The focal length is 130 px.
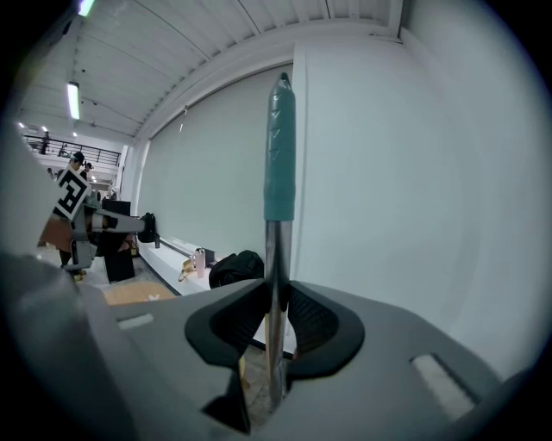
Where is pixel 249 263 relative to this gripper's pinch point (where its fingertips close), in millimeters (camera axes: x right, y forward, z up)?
(-173, 673, -224)

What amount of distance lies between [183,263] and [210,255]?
303mm

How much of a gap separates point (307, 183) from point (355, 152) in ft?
0.916

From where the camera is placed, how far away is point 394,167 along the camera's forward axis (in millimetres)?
457

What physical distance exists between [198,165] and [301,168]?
3.817 ft

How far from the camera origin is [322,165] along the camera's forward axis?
22.89 inches

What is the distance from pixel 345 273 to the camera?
0.544 meters

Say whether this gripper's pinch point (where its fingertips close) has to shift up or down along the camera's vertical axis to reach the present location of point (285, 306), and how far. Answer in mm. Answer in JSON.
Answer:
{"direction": "down", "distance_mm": 20}

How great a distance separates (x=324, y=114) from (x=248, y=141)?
2.096 feet

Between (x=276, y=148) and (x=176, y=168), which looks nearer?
(x=276, y=148)

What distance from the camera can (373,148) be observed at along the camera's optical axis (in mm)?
488

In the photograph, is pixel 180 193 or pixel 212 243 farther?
pixel 180 193

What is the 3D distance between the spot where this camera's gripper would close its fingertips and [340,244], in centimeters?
53.8

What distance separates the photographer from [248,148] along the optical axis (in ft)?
3.171

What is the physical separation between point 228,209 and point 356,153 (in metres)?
0.963

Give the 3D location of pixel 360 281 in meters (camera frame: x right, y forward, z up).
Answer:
(0.386, 0.516, -0.293)

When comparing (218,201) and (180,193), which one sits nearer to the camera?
(218,201)

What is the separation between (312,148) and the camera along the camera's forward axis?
0.595 meters

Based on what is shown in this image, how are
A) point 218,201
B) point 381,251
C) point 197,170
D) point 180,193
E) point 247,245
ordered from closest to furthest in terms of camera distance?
point 381,251 < point 247,245 < point 218,201 < point 197,170 < point 180,193

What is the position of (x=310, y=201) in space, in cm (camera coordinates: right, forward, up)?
(15.0, 60.5, 8.4)

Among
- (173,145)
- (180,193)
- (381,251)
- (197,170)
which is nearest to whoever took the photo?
(381,251)

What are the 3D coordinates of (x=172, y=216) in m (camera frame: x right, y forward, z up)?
(-1.355, 1.406, 0.029)

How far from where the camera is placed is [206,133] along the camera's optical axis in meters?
1.167

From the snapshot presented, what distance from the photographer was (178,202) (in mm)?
1351

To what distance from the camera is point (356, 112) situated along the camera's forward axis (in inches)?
19.84

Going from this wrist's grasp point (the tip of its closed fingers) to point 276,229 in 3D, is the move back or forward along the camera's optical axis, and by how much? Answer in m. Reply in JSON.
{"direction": "back", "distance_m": 0.018}

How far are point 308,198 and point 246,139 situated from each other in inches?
31.28
